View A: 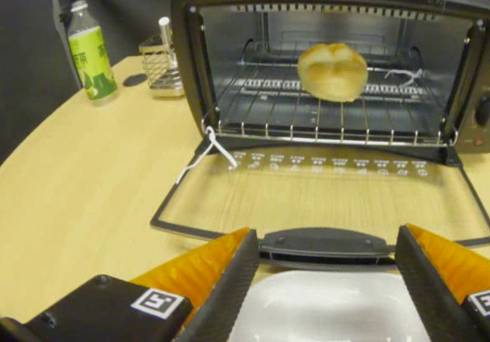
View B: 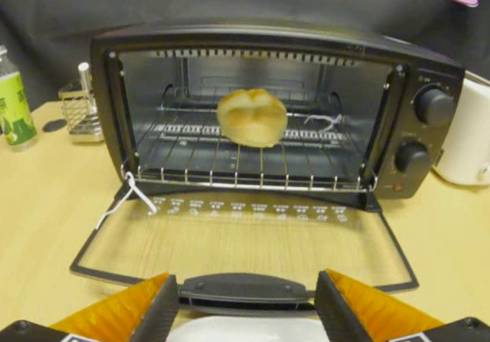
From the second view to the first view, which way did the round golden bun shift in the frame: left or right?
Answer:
right
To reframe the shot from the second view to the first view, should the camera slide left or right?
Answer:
left
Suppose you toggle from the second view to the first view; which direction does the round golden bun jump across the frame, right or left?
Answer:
right
